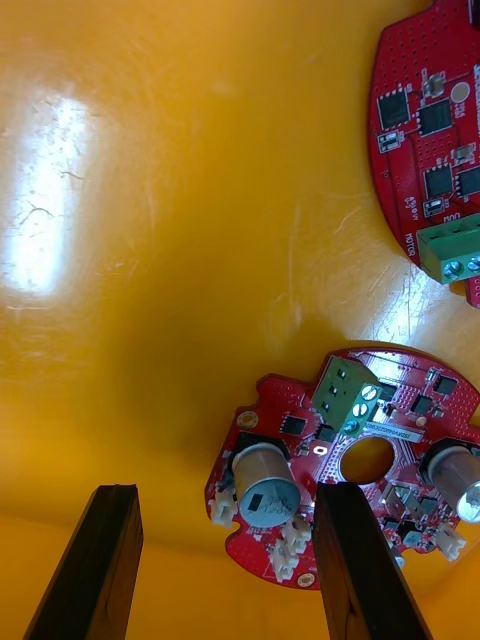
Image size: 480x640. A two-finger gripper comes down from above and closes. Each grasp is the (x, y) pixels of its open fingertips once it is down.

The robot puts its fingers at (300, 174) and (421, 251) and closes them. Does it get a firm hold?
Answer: No

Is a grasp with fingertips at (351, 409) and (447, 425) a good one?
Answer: No

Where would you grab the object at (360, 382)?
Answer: [[294, 374], [389, 404]]

